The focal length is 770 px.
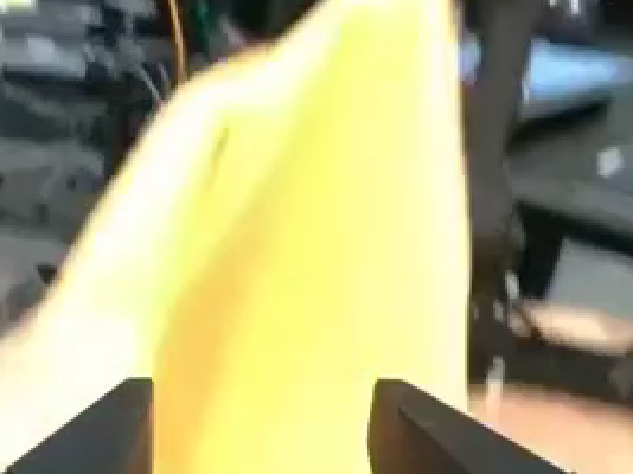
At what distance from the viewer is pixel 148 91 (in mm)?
2247

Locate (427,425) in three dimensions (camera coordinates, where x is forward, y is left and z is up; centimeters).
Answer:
(8.9, -1.2, -2.1)

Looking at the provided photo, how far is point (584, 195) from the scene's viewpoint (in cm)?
100.7

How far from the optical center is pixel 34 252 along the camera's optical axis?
283.9 cm

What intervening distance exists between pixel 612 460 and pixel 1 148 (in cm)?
375.7

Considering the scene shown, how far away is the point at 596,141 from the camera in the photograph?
1.238 metres

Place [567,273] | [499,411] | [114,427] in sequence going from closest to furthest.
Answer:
[114,427] → [499,411] → [567,273]

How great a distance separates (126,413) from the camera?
0.088 meters

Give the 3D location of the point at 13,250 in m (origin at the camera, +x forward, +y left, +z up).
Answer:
(2.833, 1.174, -0.048)

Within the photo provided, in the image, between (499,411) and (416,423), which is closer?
(416,423)

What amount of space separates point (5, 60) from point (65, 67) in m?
0.172

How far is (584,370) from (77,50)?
1.700m

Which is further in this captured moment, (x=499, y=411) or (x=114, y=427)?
(x=499, y=411)

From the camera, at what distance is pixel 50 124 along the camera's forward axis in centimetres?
382.2

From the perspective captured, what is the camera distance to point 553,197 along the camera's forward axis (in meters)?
1.000

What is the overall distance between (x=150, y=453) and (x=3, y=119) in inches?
163.49

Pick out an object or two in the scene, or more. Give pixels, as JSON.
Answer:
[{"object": "hanging orange towel", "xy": [309, 259]}]

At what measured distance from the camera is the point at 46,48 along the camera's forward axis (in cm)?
202.2
